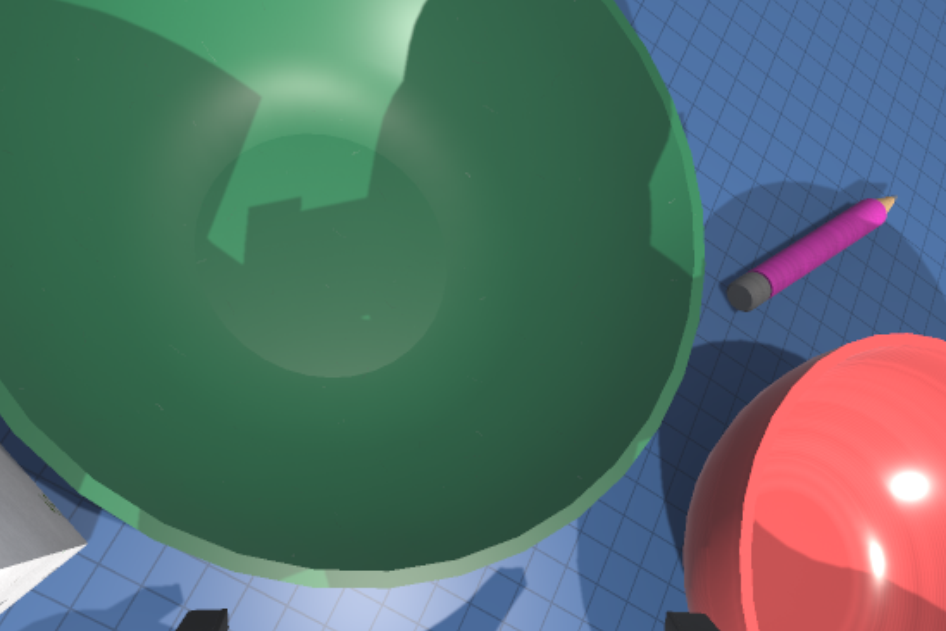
Image up/down needed from the gripper axis for the bowl at 309,250 ... Up
the pen L/R of the gripper ... Right
the bowl at 846,554 forward offset from fingertips along the gripper's pointing direction ... 3 in
axial distance tip to the spot at pixel 262,112 ... 3 in
fingertip distance (the spot at pixel 636,623) ... 3 in
the bowl at 846,554 side-to-side offset relative to the gripper ... 5 in right
lateral move to align with the spot at pixel 262,112 ... 2 in left
the pen approach depth from the fingertips ... 4 in
